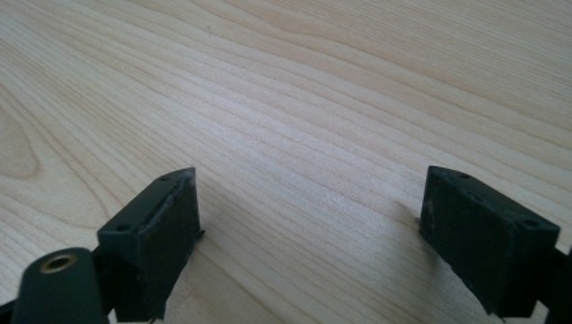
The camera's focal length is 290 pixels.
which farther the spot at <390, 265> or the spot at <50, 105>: spot at <50, 105>
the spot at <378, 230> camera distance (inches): 4
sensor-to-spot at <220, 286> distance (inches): 4
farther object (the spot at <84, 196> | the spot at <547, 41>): spot at <547, 41>
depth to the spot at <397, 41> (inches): 6
